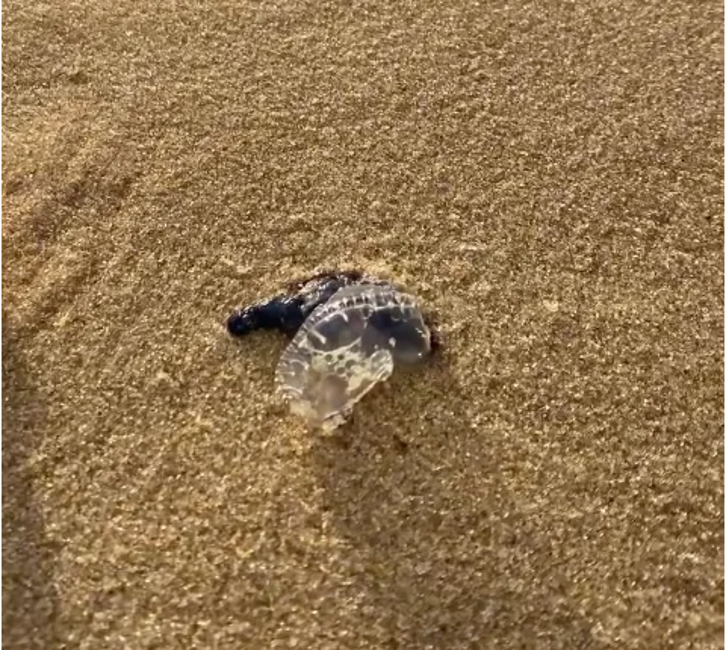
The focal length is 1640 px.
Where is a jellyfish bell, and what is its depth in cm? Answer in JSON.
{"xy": [350, 351], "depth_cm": 50.1}
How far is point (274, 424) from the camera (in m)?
0.513
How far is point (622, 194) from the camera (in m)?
0.560
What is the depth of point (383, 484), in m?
0.502
